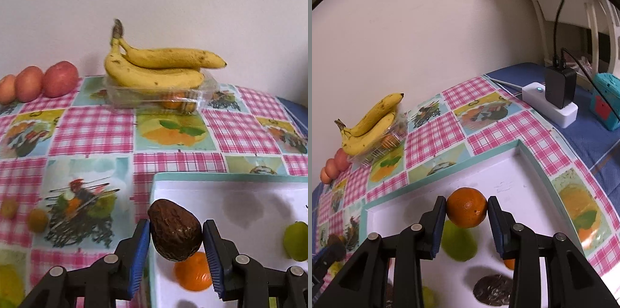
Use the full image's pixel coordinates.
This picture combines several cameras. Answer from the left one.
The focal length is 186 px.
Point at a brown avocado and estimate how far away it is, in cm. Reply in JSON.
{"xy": [174, 234], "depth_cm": 9.9}
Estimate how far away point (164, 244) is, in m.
0.100
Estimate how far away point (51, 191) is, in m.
0.190
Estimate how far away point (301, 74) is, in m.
0.397
